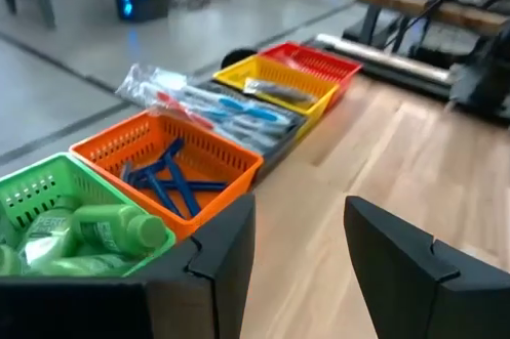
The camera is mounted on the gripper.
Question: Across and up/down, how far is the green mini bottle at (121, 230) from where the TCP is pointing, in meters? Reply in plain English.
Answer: Approximately 0.116 metres to the left and 0.073 metres down.

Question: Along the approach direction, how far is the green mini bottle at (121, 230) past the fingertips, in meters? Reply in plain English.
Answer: About 0.105 metres along the axis.

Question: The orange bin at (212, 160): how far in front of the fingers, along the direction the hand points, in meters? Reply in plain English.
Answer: 0.249 metres ahead.

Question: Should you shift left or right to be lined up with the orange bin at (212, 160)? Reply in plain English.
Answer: Left, as far as I can tell.

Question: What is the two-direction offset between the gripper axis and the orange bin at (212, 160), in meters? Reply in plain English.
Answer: The sideways and vertical offset from the gripper's axis to the orange bin at (212, 160) is 0.075 metres to the left and 0.073 metres down.

